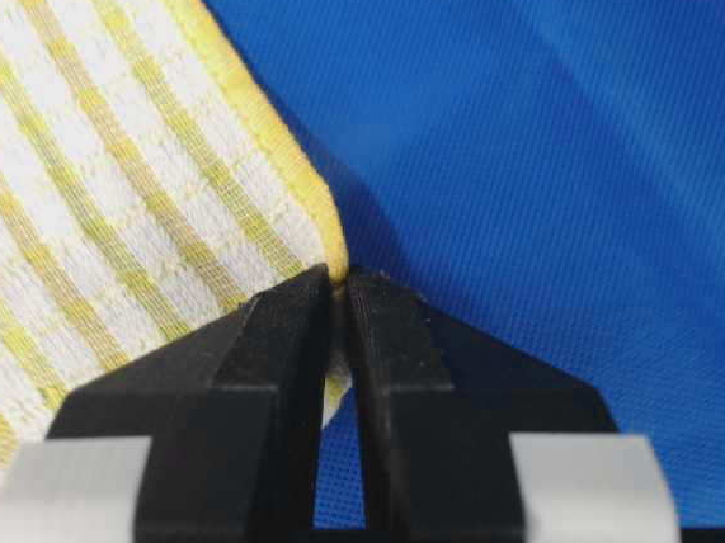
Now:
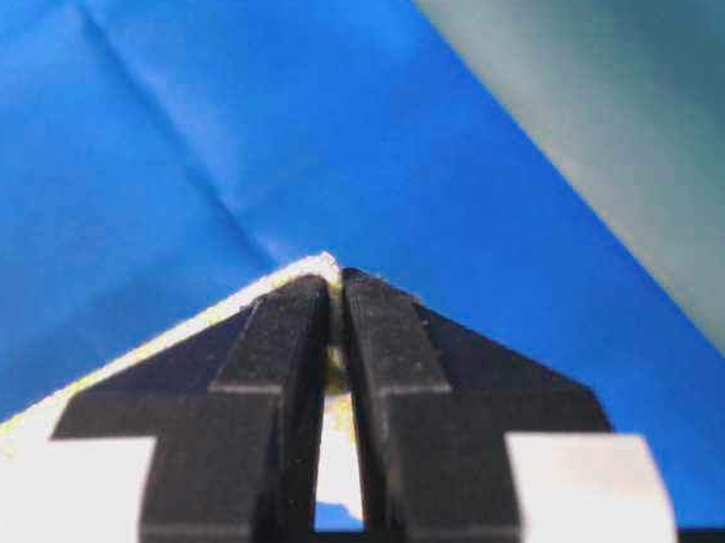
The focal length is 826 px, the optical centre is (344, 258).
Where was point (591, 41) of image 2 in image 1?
out of view
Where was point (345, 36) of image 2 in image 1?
out of view
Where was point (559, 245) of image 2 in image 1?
out of view
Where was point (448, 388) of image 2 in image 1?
on the gripper
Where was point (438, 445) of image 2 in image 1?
on the gripper
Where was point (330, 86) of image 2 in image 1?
out of view
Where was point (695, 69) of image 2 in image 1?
out of view
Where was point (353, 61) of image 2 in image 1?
out of view
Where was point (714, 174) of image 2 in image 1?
out of view
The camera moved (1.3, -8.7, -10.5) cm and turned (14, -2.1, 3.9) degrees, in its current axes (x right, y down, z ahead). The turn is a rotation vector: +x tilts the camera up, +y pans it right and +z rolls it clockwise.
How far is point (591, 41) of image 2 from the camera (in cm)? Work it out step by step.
Same point in image 1: out of view, so can't triangulate
Depth by eye ≈ 34.9 cm
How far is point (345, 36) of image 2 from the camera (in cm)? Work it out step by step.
Same point in image 1: out of view, so can't triangulate
Depth by eye ≈ 37.3 cm
